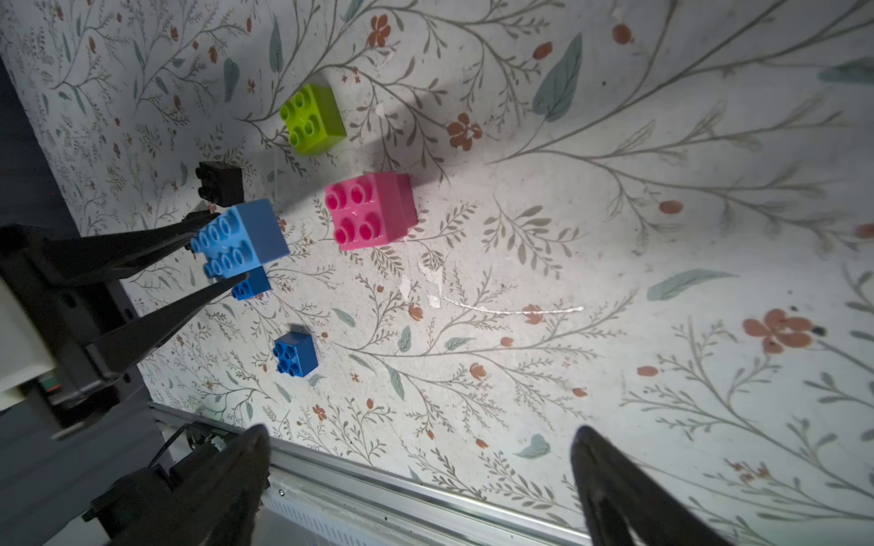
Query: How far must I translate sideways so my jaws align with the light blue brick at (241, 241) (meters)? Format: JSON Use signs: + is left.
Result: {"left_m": 0.100}
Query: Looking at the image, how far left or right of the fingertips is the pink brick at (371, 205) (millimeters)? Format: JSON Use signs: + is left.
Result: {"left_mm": 26}
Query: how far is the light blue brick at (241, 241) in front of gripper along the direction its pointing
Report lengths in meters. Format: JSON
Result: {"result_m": 0.089}
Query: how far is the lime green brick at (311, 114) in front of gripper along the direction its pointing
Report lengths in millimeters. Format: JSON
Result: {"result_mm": 152}
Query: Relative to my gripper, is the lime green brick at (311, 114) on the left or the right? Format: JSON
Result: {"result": "left"}
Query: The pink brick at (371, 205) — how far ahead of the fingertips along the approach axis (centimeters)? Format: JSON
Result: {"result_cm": 7.8}
